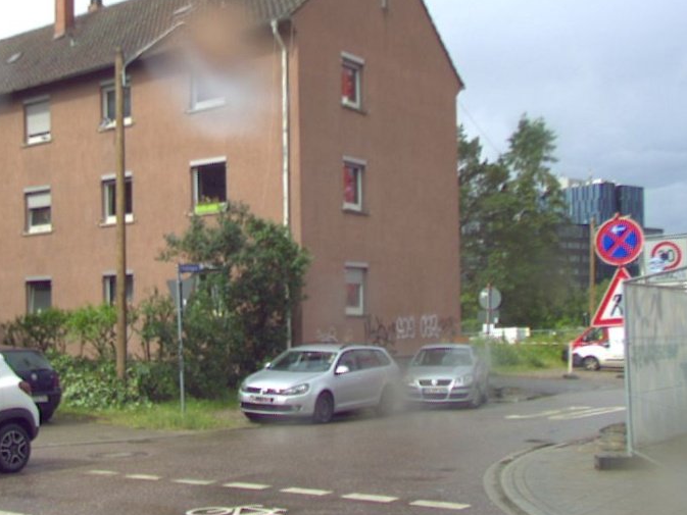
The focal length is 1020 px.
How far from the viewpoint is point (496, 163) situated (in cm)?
7862

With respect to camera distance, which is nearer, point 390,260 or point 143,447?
point 143,447

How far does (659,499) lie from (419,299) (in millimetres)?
21759

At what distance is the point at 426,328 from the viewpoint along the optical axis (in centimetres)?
3133

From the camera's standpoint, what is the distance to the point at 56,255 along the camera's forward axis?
30171 mm

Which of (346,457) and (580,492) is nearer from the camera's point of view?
(580,492)

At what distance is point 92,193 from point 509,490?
21.9 meters

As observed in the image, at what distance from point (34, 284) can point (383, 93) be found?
1202 centimetres

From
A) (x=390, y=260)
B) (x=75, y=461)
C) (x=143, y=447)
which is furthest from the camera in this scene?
(x=390, y=260)

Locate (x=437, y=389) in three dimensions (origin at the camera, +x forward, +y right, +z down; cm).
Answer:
(2349, 203, 286)

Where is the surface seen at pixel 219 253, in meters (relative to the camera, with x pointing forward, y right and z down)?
(23.01, -2.78, -0.11)

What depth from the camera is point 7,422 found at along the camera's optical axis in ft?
37.2

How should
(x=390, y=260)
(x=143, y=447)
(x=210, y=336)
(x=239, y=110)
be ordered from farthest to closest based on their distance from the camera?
(x=390, y=260) > (x=239, y=110) > (x=210, y=336) > (x=143, y=447)

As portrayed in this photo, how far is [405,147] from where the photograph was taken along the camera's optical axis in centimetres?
3079

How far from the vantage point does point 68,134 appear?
30.1 m

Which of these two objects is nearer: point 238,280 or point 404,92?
point 238,280

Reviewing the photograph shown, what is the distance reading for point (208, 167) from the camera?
30.3m

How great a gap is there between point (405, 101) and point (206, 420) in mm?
15031

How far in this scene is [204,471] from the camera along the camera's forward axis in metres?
11.3

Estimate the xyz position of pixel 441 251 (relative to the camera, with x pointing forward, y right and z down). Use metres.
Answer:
(32.51, 2.91, -0.18)

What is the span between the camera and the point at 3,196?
31.5 metres

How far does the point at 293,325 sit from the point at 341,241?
2.92 meters

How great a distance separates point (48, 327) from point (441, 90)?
15.0 metres
